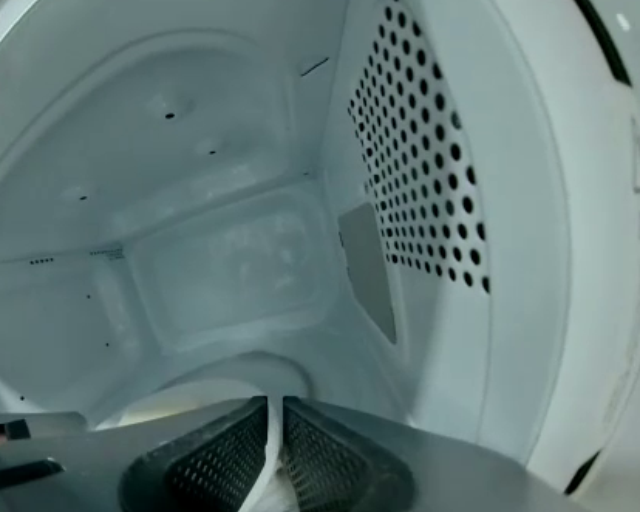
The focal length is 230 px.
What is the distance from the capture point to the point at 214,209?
258 millimetres

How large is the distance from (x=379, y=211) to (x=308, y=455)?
102 mm

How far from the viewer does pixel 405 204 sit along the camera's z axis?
69mm

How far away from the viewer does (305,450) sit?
0.254 feet

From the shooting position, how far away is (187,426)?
6.1cm

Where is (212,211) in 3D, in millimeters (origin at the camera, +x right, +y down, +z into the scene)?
(-127, -56, 259)

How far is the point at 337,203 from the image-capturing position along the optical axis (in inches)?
7.07

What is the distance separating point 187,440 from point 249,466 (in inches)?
1.67

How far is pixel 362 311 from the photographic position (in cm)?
18.1

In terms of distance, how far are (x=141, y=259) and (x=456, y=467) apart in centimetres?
36.1

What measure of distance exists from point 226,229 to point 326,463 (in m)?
0.258

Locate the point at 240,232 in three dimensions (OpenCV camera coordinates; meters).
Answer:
(-0.095, -0.029, 0.270)

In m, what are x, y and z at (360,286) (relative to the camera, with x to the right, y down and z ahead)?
(0.030, 0.022, 0.168)

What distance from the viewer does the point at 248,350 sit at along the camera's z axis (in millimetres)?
246

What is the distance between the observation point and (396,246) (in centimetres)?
8.6

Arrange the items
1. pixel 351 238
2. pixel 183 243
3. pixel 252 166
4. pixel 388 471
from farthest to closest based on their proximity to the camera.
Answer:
1. pixel 183 243
2. pixel 252 166
3. pixel 351 238
4. pixel 388 471

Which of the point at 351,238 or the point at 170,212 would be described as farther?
the point at 170,212

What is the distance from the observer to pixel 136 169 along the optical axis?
137mm

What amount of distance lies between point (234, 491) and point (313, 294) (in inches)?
8.93

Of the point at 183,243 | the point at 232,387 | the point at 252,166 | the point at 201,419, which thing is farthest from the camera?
the point at 183,243

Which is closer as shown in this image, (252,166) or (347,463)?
(347,463)

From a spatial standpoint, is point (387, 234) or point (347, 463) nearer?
point (347, 463)

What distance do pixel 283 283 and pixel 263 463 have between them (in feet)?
0.682
